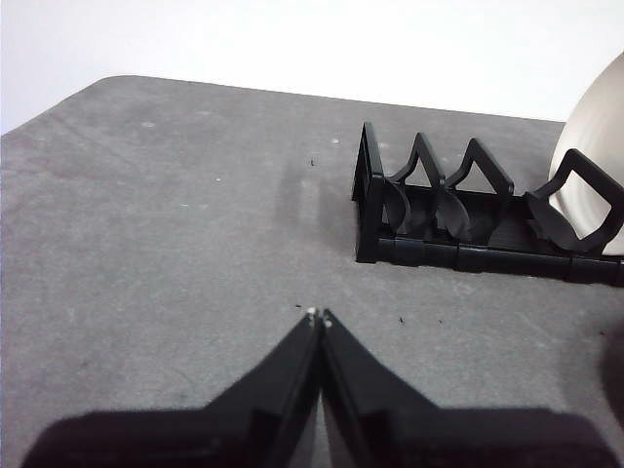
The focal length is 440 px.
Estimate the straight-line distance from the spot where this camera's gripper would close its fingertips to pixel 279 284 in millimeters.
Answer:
193

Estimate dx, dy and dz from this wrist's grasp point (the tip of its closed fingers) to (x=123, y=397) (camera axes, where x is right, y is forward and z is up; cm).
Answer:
(-10.3, 10.2, -5.9)

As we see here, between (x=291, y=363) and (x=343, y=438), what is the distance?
0.018 metres

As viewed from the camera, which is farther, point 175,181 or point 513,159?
point 513,159

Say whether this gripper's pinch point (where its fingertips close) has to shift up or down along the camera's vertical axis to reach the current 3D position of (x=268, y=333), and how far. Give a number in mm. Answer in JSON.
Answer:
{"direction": "down", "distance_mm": 36}

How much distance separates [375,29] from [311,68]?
0.113 metres

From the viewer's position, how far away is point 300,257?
1.157ft

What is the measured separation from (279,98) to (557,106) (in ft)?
1.542

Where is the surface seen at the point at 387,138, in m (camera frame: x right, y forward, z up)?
(0.093, 0.602, 0.130)

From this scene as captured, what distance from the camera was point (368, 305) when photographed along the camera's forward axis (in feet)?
1.033

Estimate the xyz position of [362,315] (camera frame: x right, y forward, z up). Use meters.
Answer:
(0.030, 0.306, -0.056)

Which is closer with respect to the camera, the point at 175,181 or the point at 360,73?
the point at 175,181

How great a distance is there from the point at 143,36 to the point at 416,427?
2.461 ft

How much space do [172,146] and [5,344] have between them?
0.294m

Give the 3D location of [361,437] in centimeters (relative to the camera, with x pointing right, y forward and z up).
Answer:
(0.7, 7.3, -3.3)

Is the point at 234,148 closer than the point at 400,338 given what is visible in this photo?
No

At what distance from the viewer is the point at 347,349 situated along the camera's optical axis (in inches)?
4.02

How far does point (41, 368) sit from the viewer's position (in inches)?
9.58

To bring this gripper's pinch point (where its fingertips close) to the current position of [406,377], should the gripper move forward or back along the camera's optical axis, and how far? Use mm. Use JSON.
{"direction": "forward", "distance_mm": 133}

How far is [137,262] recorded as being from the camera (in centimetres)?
32.6

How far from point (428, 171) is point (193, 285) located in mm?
214

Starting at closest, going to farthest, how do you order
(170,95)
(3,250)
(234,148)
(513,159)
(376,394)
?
(376,394)
(3,250)
(234,148)
(513,159)
(170,95)

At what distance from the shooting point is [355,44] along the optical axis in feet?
2.256

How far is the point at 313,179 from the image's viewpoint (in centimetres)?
47.0

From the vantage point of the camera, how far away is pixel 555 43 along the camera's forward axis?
697 mm

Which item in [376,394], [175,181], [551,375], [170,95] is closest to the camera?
[376,394]

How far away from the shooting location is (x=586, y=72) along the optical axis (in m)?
0.723
